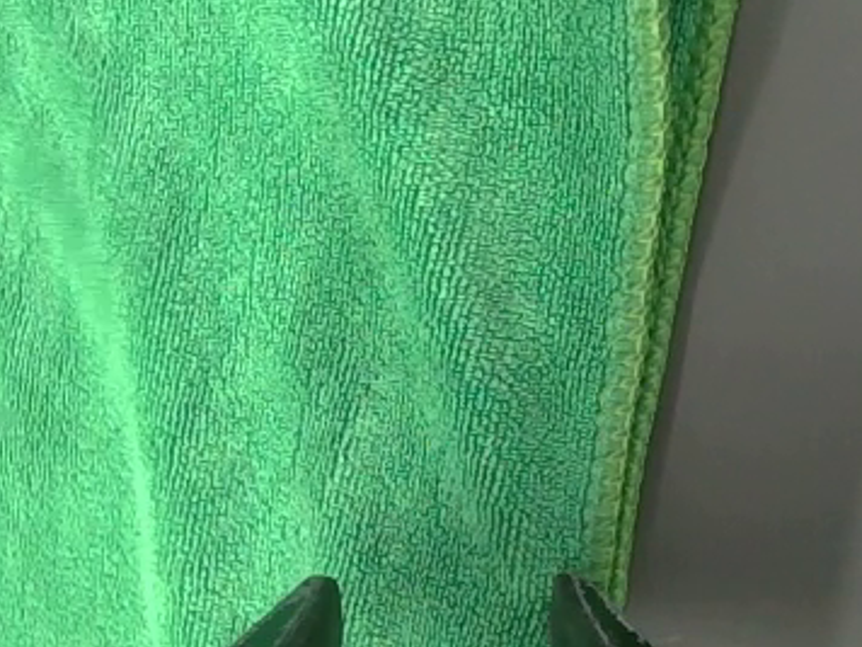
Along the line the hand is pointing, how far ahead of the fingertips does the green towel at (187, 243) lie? 58 mm
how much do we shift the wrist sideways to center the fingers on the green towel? Left: 46 mm
